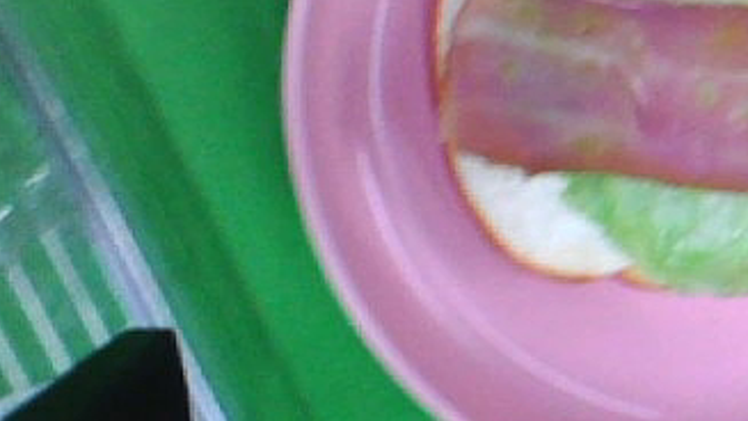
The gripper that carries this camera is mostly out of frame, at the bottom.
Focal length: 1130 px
**Question:** What's the sideways correction so the jaws line up with the bacon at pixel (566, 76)?
**Answer:** right 0.3in

**Question:** In gripper-forward terms, how far away is the bacon from the tips?
**Answer:** about 5.5in

